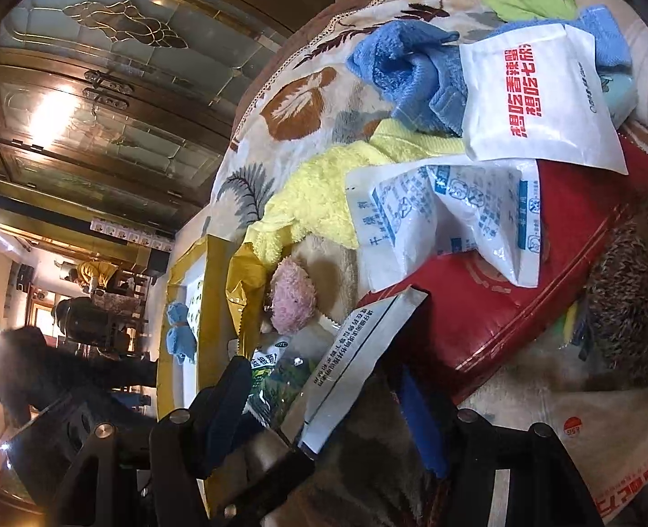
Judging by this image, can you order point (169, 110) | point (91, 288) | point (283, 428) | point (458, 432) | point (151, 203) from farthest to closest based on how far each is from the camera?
point (91, 288) > point (151, 203) > point (169, 110) > point (283, 428) > point (458, 432)

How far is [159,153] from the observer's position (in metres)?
1.320

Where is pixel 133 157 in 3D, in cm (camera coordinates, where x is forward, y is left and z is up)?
(131.3, 113.7, 66.7)

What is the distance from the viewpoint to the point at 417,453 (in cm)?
11.6

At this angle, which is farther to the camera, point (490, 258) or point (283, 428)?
point (283, 428)

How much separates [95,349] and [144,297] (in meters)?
0.907

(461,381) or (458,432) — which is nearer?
(458,432)

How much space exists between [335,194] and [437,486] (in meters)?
0.163

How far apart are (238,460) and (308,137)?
305mm

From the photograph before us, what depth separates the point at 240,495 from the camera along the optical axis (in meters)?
0.087

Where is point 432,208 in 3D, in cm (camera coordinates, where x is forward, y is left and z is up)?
(8.3, -3.4, 1.8)

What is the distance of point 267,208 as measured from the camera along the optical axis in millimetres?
194

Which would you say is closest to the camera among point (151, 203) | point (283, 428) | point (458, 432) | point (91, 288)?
point (458, 432)

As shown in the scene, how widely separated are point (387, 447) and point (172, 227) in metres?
2.661

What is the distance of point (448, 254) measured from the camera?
11.2 cm

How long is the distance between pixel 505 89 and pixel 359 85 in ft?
0.520

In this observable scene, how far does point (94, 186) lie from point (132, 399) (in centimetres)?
193.8

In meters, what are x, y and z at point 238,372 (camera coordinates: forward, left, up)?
(0.099, 0.033, -0.042)

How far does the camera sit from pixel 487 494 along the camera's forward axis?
0.038 metres

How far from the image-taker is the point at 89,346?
7.006 ft

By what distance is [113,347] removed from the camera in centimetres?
233.5

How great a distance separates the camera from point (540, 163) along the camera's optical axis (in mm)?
82

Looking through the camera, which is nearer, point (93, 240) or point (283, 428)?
point (283, 428)
